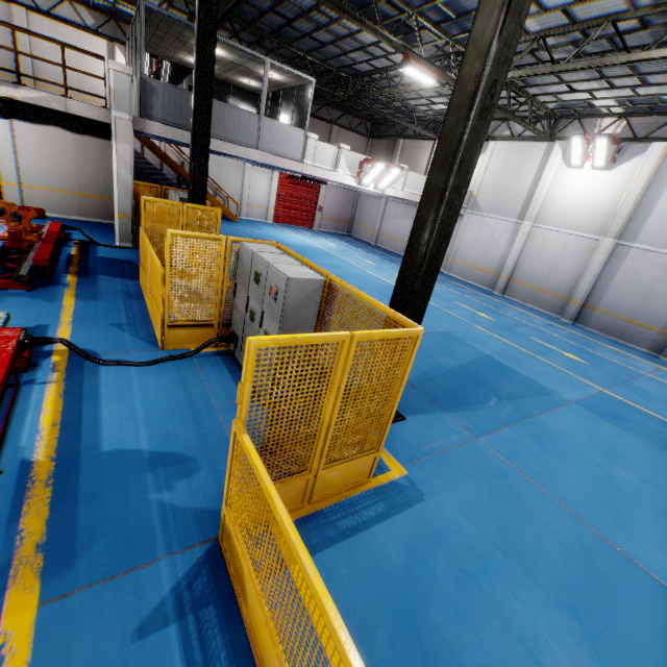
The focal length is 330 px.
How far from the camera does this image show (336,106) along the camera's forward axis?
25125mm

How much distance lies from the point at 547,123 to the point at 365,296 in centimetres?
1874

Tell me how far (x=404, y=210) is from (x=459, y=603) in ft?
84.0

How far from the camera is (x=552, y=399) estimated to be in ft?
26.4

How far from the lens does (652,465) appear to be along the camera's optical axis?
636 cm

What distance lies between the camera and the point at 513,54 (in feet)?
12.9

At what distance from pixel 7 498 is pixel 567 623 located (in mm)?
5696

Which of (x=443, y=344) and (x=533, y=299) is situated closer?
(x=443, y=344)

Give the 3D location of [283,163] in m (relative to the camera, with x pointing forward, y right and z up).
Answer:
(13.94, -2.07, 7.12)

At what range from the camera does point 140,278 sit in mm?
9164

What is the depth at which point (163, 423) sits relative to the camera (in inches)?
182

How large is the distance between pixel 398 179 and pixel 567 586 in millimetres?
17362

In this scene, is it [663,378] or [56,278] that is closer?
[56,278]

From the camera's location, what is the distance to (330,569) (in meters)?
3.33

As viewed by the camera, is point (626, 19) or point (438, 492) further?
point (626, 19)

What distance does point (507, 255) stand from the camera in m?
19.0

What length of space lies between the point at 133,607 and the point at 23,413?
9.98 feet

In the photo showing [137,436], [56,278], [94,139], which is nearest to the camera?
[137,436]

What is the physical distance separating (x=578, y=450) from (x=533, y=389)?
2277 mm

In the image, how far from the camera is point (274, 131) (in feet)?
43.5

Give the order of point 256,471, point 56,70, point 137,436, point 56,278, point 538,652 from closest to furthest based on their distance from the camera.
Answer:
point 256,471
point 538,652
point 137,436
point 56,278
point 56,70

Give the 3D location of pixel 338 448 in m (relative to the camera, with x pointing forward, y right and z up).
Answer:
(3.81, 0.05, -1.32)

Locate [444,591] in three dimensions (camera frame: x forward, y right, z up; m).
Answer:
(3.37, 1.12, -2.61)
